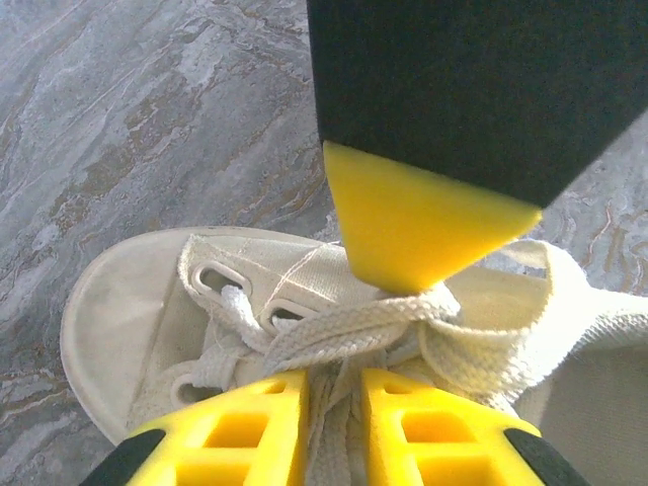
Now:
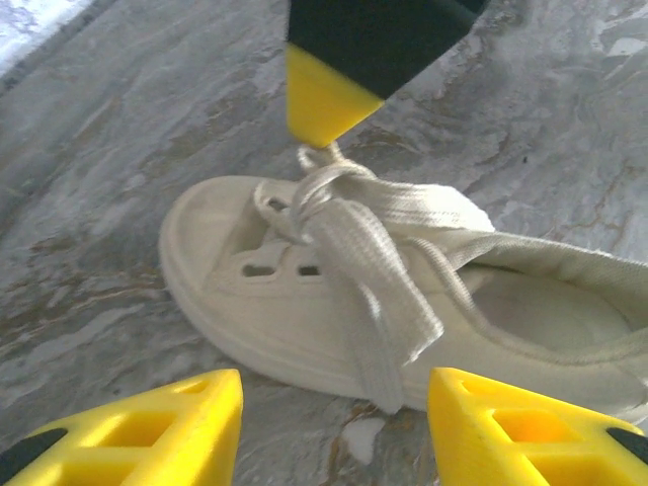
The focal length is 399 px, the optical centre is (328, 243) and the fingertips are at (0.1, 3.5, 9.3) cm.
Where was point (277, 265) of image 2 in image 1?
[229, 384]
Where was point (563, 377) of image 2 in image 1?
out of view
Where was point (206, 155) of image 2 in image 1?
[132, 184]
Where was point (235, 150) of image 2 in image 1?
[168, 170]
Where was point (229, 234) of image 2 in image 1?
[152, 336]
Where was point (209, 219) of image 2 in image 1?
[120, 317]
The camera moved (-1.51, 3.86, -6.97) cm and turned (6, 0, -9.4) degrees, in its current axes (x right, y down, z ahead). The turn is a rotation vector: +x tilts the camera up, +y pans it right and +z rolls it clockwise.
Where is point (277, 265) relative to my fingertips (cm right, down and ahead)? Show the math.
Match in image 1: (229, 384)
Lens distortion: small
With the camera's turn undone = (229, 384) rotated by (-6, 0, 9.4) degrees = (199, 414)
Disparity in y = 414 − 265 = 149 px
Pixels from centre = 414 − 243 = 171 px
Depth = (focal length × move down − pixels from centre × move ahead) ÷ disparity = (399 × 3.86 − 171 × (-6.97)) ÷ 149 = (1540.14 − (-1191.87)) ÷ 149 = 2732.01 ÷ 149 = 18.3 cm
Right of the camera = (x − centre x) × depth ÷ focal length = (277 − 328) × 18.3 ÷ 399 = -2.3 cm
Down from the camera = (y − centre y) × depth ÷ focal length = (265 − 243) × 18.3 ÷ 399 = 1.0 cm
Offset = (right, down, depth) − fingertips = (-2.3, 1.0, 18.3) − (0.1, 3.5, 9.3) = (-2.4, -2.5, 9.0) cm
Between the fingers? no
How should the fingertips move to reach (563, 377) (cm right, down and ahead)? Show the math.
Match in image 1: out of view, so can't triangulate
Depth ≈ 13.5 cm
Right of the camera ≈ 8.1 cm
Down from the camera ≈ 4.6 cm
Offset = (right, down, depth) − fingertips = (8.1, 4.6, 13.5) − (0.1, 3.5, 9.3) = (8.0, 1.1, 4.2) cm
Between the fingers? no
